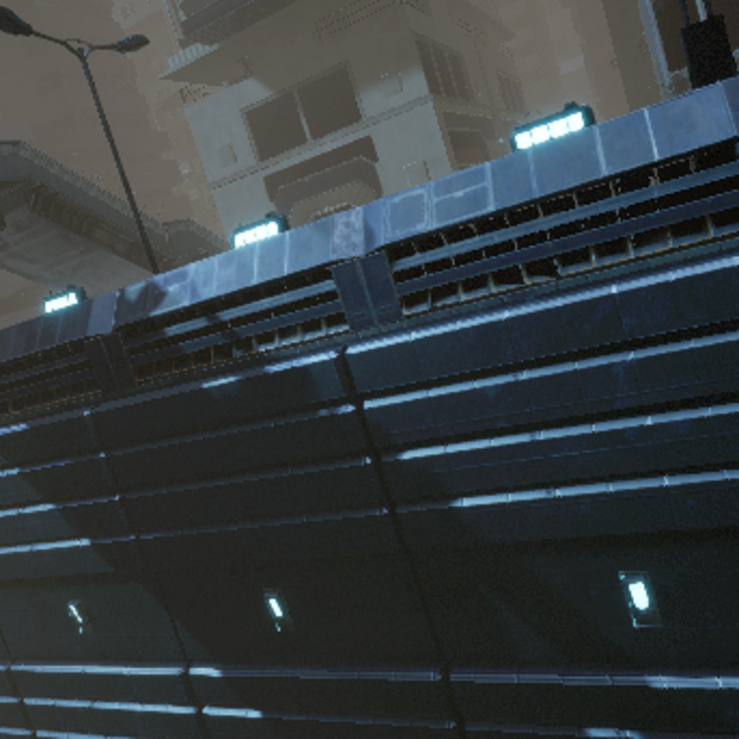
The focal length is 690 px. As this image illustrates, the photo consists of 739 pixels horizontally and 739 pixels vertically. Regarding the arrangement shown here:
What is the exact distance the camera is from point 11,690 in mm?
17821

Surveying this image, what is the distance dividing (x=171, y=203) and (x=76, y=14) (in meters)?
15.8

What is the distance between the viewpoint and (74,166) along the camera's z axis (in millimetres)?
46423

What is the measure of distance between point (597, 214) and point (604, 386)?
2.41m

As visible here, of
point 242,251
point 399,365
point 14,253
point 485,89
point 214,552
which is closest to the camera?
point 399,365

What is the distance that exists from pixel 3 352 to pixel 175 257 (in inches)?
360

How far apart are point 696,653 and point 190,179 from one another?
238 feet

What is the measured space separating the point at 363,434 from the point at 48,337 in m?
7.76

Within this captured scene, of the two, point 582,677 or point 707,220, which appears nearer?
point 707,220

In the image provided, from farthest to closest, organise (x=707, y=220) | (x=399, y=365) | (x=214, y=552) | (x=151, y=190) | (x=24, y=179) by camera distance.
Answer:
(x=151, y=190), (x=24, y=179), (x=214, y=552), (x=399, y=365), (x=707, y=220)

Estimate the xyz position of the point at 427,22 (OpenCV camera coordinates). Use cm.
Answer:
(256, -1573, 3047)

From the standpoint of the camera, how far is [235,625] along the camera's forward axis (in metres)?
14.3

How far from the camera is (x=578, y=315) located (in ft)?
31.9

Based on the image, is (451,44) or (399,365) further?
(451,44)

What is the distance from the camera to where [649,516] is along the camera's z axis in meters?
10.2

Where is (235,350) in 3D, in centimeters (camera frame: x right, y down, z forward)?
(-252, -39, 1273)

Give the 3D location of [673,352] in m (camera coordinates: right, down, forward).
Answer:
(4.01, -0.26, 9.40)

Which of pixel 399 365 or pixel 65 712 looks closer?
pixel 399 365

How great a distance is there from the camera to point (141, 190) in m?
54.0

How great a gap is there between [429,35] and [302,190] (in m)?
8.95

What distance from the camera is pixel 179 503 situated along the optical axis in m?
13.7

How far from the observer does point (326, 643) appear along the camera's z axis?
13.5m

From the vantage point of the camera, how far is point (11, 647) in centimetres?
1765
